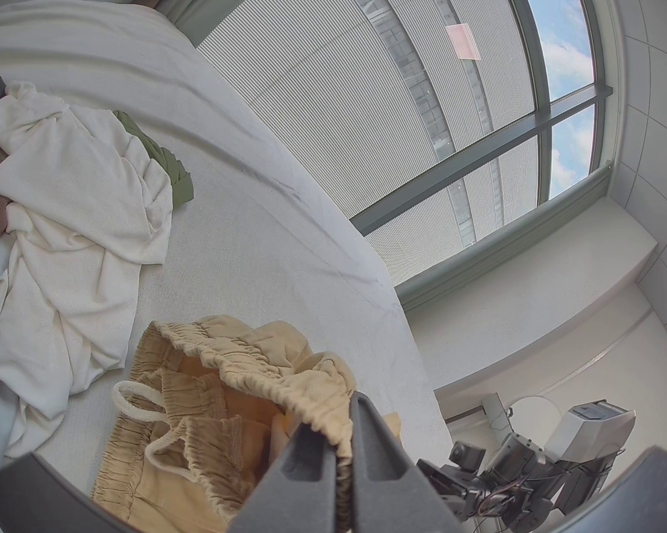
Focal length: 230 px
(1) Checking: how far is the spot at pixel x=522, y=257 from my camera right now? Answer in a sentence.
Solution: In this image, the depth of the spot at pixel x=522, y=257 is roughly 1687 mm.
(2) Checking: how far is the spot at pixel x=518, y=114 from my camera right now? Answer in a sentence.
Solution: In this image, the depth of the spot at pixel x=518, y=114 is roughly 1093 mm.
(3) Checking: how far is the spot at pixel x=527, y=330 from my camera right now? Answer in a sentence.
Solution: In this image, the depth of the spot at pixel x=527, y=330 is roughly 1466 mm.
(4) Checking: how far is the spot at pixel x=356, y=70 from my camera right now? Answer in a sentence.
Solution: In this image, the depth of the spot at pixel x=356, y=70 is roughly 884 mm.
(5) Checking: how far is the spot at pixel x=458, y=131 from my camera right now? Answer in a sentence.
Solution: In this image, the depth of the spot at pixel x=458, y=131 is roughly 1181 mm.
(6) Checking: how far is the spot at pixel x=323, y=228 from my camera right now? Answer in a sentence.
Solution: In this image, the depth of the spot at pixel x=323, y=228 is roughly 768 mm.
